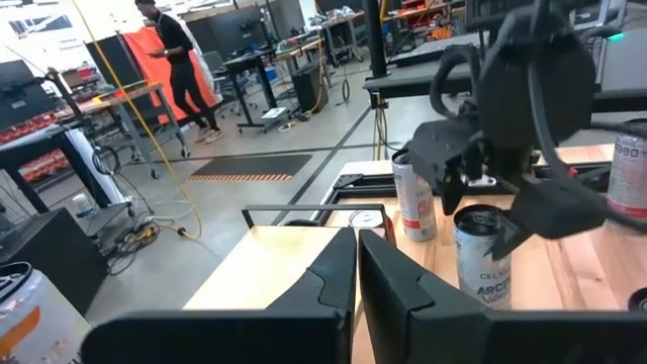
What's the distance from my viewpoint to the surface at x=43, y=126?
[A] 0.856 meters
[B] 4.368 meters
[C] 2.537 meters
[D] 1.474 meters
[C] 2.537 meters
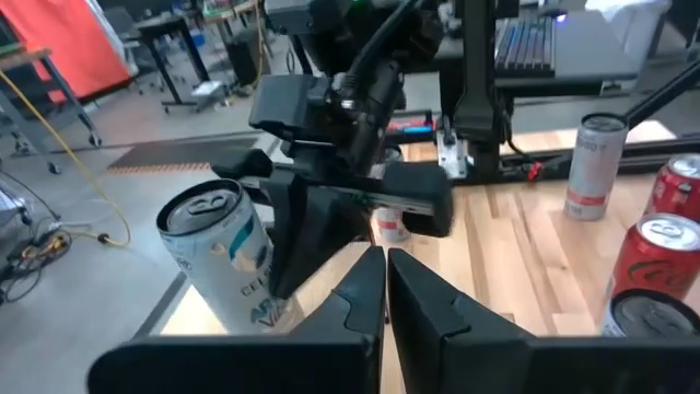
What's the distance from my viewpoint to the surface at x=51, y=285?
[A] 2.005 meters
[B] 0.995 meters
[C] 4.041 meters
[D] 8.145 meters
[A] 2.005 meters
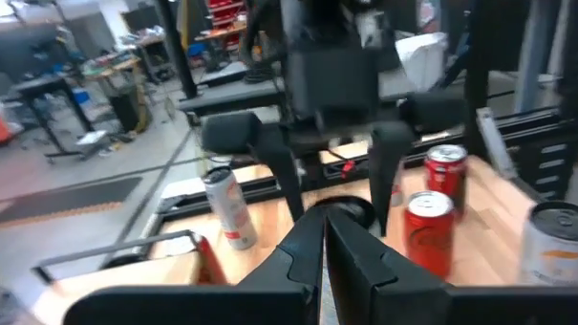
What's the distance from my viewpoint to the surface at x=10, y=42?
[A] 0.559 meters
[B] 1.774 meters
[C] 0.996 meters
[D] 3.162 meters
[D] 3.162 meters
